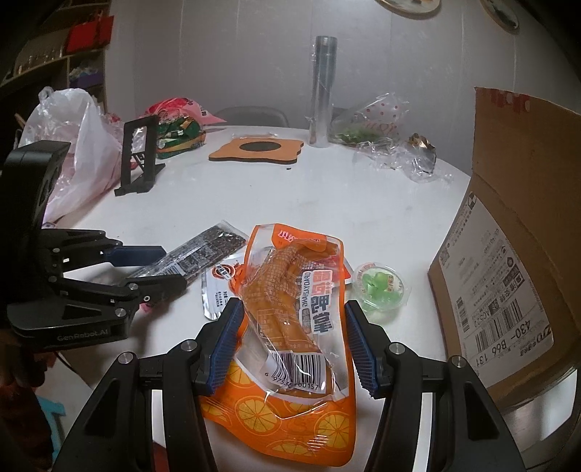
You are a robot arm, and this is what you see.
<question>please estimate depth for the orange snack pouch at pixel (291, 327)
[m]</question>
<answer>0.115m.</answer>
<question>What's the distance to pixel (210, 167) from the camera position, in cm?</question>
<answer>39.1cm.</answer>
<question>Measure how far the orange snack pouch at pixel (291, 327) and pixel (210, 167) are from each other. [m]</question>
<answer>0.370m.</answer>
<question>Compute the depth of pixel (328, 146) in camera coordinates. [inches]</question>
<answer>20.9in.</answer>
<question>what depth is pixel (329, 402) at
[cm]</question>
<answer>8.5cm.</answer>
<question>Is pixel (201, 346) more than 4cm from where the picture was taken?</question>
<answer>Yes.</answer>
